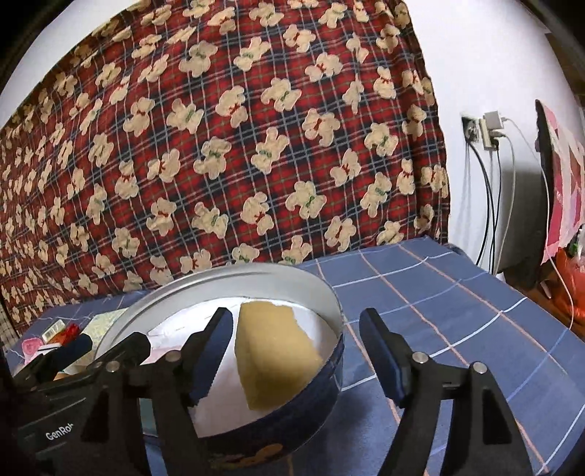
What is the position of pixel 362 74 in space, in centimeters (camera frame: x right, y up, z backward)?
(13.8, 36.1, -33.7)

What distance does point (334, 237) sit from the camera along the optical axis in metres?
0.446

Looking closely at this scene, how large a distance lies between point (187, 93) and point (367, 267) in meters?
0.465

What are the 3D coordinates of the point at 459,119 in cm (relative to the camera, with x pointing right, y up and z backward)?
(43.2, 34.9, -39.1)

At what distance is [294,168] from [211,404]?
1.252 ft

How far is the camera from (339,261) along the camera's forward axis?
431 mm

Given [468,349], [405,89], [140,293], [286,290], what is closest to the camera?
[468,349]

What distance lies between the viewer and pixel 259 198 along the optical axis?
407 mm

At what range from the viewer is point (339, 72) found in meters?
0.323

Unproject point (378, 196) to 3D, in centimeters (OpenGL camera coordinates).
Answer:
(17.1, 11.3, -42.7)

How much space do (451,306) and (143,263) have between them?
1.828 feet

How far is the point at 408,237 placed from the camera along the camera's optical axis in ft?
1.546

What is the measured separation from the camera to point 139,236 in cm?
37.9

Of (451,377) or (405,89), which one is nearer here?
(451,377)

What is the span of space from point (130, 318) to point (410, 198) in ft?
1.825

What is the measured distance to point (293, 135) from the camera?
371mm

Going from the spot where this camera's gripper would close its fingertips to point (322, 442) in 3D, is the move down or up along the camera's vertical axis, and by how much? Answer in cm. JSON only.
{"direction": "down", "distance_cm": 10.9}

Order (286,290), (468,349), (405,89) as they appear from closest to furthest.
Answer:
1. (468,349)
2. (286,290)
3. (405,89)

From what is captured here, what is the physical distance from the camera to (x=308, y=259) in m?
0.459

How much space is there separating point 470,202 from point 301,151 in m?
0.477

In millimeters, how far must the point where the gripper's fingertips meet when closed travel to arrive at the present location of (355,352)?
125

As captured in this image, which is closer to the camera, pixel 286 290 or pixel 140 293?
pixel 286 290

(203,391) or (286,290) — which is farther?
(286,290)

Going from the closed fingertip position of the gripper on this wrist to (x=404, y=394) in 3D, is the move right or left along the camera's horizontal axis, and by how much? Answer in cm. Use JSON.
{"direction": "right", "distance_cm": 3.7}

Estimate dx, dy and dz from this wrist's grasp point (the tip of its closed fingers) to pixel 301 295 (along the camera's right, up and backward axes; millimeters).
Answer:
(7, -21, -165)

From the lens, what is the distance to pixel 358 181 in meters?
0.411

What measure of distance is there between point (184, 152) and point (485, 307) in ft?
1.740
